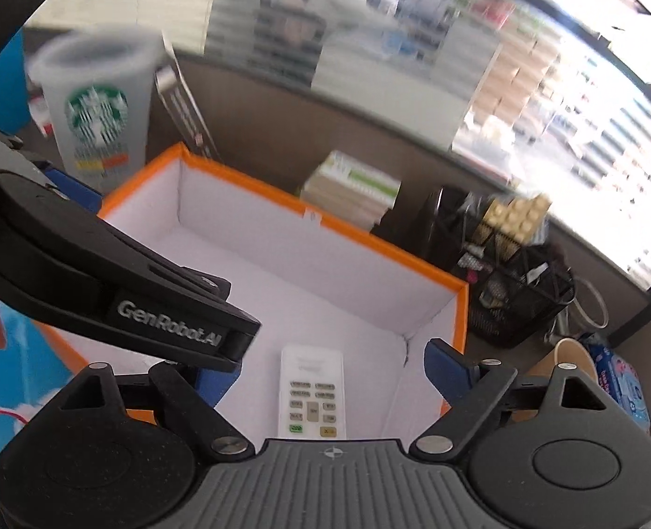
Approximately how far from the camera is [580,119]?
0.929 feet

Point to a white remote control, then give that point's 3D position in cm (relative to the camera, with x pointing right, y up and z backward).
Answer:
(313,392), at (-1.0, -10.3, -27.0)

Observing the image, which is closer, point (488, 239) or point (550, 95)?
point (550, 95)

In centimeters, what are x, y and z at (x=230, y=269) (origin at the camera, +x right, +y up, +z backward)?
(-9.7, -0.6, -34.6)

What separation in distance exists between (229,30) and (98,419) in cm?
44.2

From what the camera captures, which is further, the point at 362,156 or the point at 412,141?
the point at 362,156

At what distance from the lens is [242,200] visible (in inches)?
11.84

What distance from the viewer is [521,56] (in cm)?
26.9

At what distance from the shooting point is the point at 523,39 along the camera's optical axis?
0.256 metres

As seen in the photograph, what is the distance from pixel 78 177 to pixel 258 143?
239 millimetres

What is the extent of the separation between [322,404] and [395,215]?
0.870 feet

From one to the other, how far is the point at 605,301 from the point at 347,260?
41.9 centimetres

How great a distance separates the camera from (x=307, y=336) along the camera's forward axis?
0.326 m

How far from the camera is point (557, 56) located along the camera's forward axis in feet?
0.822

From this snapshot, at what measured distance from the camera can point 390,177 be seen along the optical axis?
41.1cm

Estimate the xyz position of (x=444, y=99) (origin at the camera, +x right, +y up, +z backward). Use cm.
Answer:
(12.9, 18.0, -33.5)

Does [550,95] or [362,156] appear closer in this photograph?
[550,95]

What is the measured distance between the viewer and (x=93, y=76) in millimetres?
236
